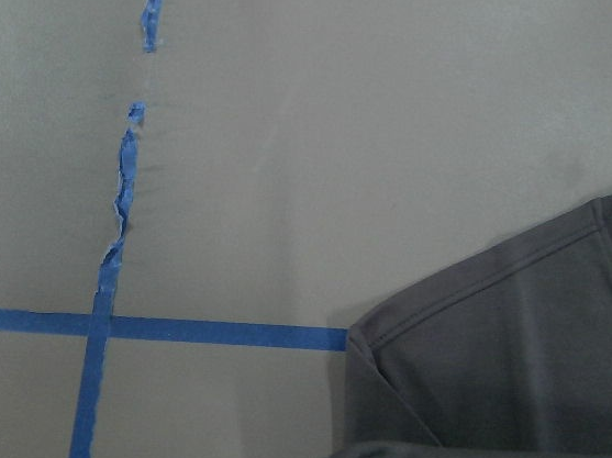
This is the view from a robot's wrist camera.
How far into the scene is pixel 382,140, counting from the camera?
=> 26 centimetres
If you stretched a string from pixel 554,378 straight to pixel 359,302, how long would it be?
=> 9 centimetres
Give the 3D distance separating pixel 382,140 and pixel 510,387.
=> 13 centimetres
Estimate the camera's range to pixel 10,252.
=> 25 centimetres
